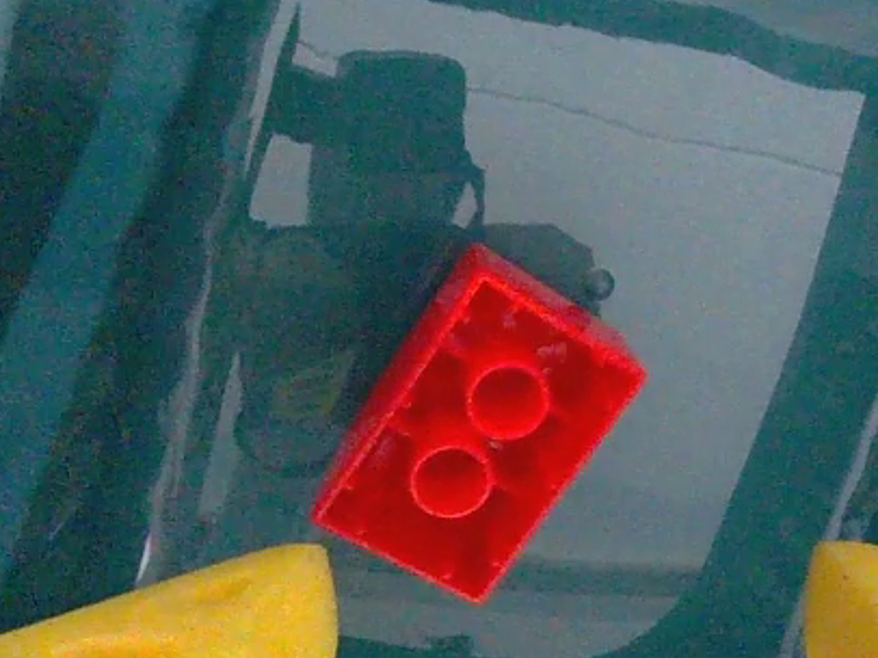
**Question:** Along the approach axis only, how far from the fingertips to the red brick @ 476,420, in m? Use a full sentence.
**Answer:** The along-axis distance from the fingertips to the red brick @ 476,420 works out to 0.040 meters.

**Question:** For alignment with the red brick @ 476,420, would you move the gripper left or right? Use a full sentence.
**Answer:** To center on the red brick @ 476,420, the arm must translate left.

